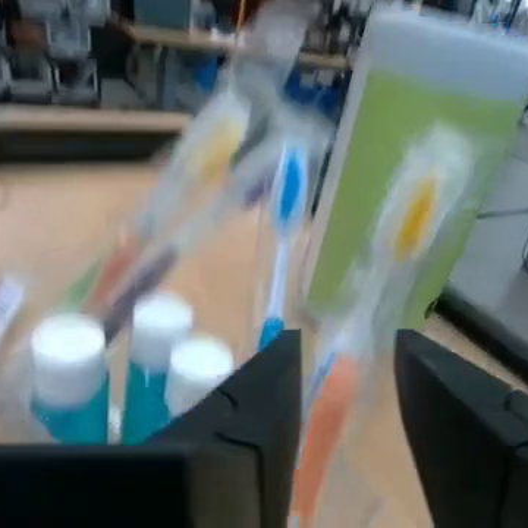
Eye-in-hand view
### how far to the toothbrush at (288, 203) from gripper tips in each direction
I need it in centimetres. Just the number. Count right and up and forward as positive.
[-1.5, +1.6, +7.6]

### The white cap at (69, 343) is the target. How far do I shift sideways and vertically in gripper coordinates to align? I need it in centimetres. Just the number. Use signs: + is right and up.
[-8.9, -2.4]

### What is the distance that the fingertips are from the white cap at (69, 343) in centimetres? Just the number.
10.2

